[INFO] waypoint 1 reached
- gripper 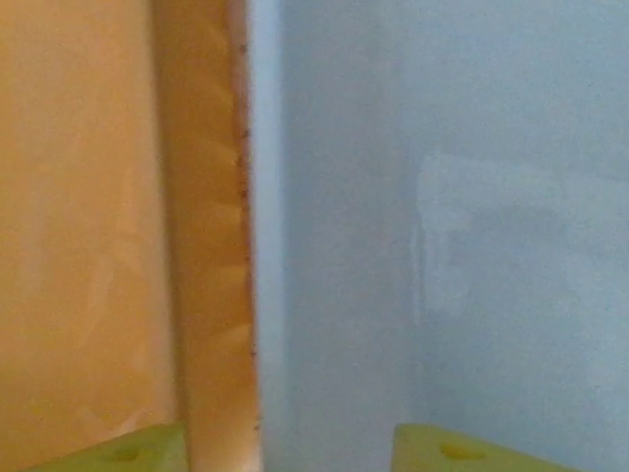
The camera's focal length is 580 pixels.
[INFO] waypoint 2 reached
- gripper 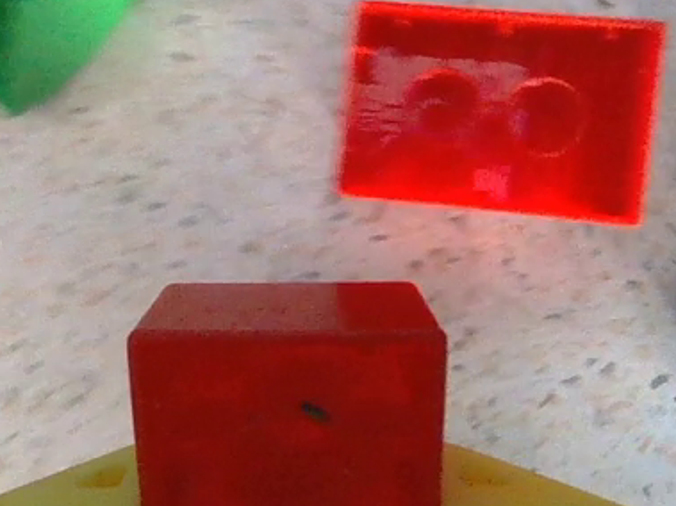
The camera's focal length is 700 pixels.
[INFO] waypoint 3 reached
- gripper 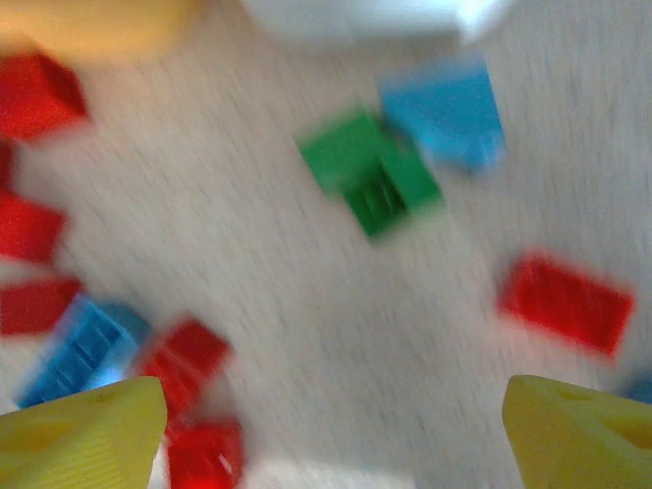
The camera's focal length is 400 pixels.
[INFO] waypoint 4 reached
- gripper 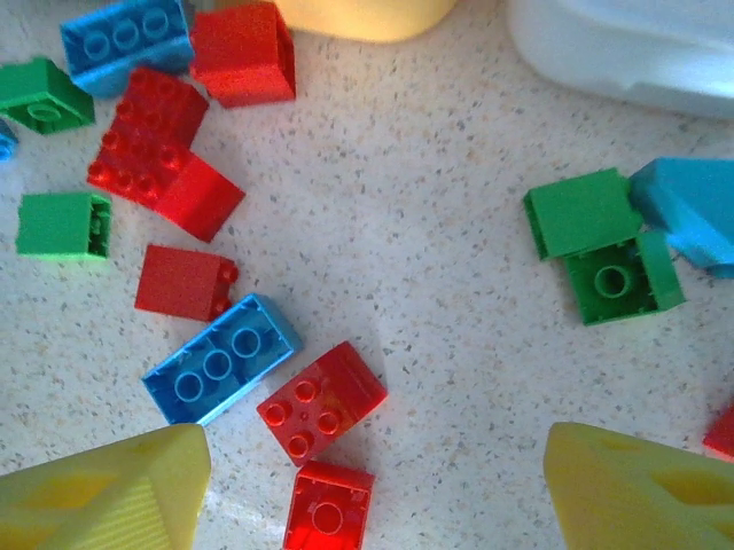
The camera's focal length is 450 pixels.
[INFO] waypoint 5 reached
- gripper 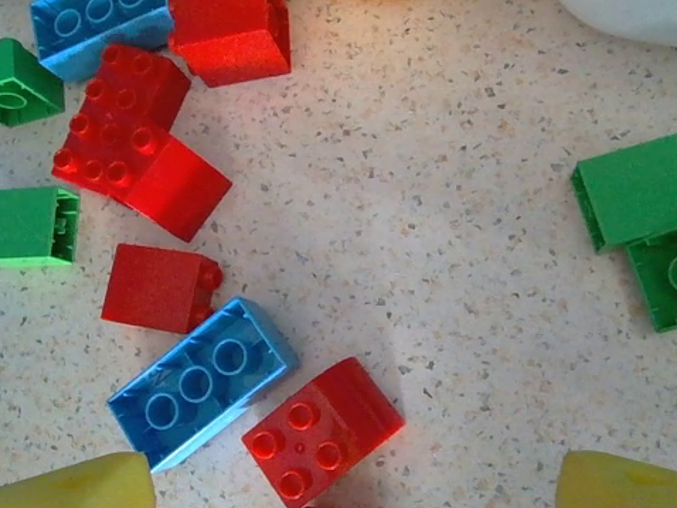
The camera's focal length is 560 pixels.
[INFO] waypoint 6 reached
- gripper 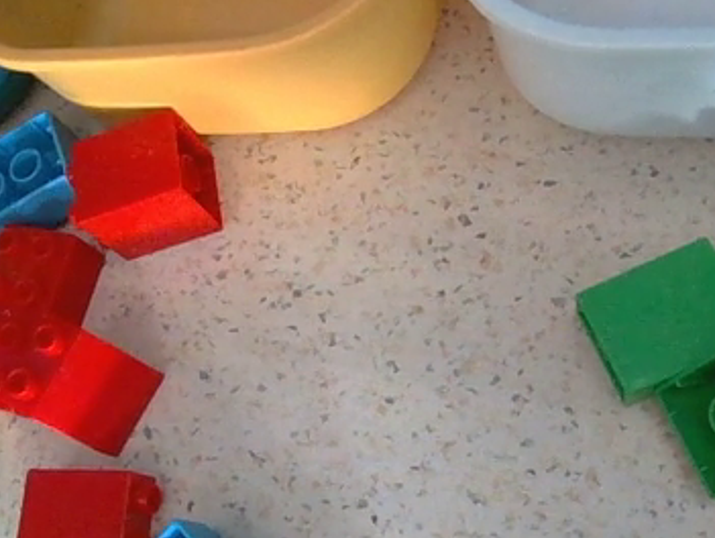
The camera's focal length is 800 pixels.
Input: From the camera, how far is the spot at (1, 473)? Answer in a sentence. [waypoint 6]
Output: Seen from the camera, the spot at (1, 473) lies at a depth of 26.8 cm.
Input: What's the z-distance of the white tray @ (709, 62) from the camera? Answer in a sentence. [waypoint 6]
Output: The image puts the white tray @ (709, 62) at a depth of 19.2 cm.
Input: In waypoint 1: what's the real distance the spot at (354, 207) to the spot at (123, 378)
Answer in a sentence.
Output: The actual distance between the spot at (354, 207) and the spot at (123, 378) is close to 8.8 cm.
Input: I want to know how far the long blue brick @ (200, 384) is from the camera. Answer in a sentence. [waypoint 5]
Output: The long blue brick @ (200, 384) sits 20.7 cm from the camera.
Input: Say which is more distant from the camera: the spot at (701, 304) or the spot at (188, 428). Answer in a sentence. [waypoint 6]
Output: Between the spot at (701, 304) and the spot at (188, 428), the more distant from the lens is the spot at (188, 428).
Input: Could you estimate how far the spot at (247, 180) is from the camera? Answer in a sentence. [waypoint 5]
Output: From the look of it, the spot at (247, 180) is 23.5 cm from the camera.
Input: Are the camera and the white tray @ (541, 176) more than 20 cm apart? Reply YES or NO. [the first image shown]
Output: NO
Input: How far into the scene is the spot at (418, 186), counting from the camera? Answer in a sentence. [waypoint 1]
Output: The spot at (418, 186) has a depth from the camera of 15.1 cm.
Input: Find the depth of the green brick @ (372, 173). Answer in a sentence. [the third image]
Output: The camera depth at the green brick @ (372, 173) is 18.9 cm.
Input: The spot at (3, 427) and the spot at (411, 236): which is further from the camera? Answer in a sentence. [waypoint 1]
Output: Between the spot at (3, 427) and the spot at (411, 236), the object deeper in the scene is the spot at (3, 427).
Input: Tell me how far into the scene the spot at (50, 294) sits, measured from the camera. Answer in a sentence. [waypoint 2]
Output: Looking through the camera, the spot at (50, 294) is about 14.4 cm away.
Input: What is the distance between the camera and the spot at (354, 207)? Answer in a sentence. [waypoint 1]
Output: From the lens, the spot at (354, 207) is about 15.6 cm away.
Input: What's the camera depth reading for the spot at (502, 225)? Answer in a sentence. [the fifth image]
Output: The spot at (502, 225) lies at roughly 20.8 cm from the camera.
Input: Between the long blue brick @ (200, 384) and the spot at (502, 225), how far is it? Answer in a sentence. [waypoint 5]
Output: The segment joining the spot at (502, 225) and the long blue brick @ (200, 384) has a length of 12.8 cm.
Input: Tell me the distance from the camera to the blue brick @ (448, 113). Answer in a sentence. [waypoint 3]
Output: The blue brick @ (448, 113) lies at roughly 17.4 cm from the camera.
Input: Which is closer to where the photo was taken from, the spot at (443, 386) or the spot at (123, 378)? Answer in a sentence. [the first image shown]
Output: Between the spot at (443, 386) and the spot at (123, 378), the one closer to the camera is the spot at (443, 386).
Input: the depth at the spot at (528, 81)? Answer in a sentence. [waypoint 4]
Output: The range from the camera to the spot at (528, 81) is 21.5 cm.
